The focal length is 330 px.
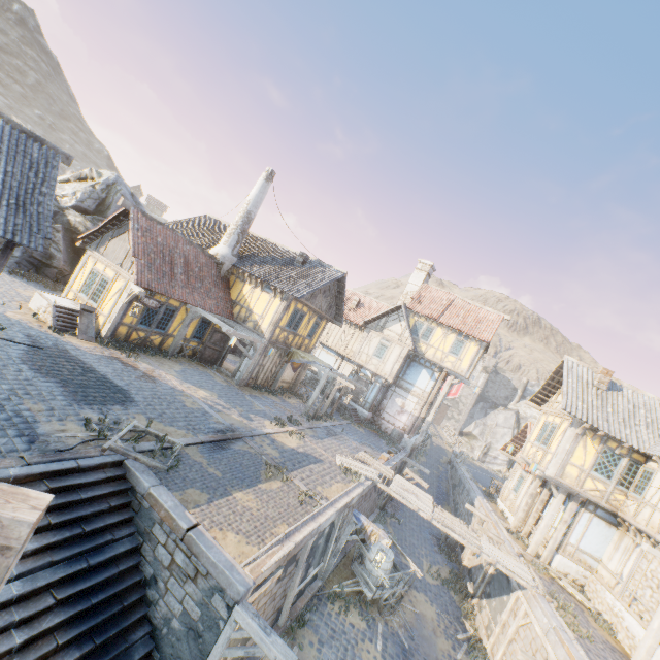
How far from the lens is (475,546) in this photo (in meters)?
13.4

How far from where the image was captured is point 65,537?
20.2ft

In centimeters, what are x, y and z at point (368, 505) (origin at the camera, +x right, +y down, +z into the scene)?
(200, 909, 1706)

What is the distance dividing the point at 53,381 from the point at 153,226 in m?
8.88

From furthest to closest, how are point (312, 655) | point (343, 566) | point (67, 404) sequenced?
1. point (343, 566)
2. point (312, 655)
3. point (67, 404)

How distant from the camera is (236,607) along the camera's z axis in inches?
240

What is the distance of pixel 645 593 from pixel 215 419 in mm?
17659

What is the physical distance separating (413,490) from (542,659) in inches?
263

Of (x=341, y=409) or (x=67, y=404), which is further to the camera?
(x=341, y=409)

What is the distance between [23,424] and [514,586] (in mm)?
17662

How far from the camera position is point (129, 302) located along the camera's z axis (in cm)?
1437

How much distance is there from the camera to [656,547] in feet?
42.1

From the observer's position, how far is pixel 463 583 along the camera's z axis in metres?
17.3

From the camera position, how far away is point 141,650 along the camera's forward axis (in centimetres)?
638

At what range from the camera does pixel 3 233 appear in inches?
365

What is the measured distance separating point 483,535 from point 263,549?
12.3 m

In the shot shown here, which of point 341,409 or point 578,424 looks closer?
point 578,424

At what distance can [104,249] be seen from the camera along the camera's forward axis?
1539 centimetres

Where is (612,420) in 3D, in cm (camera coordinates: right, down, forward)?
(1320, 422, 1545)

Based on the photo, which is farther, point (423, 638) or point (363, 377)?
point (363, 377)

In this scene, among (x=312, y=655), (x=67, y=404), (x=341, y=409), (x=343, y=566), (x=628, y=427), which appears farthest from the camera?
(x=341, y=409)

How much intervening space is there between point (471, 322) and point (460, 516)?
14.1 meters

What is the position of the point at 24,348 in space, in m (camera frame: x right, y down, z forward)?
(-9.59, 0.57, 10.35)
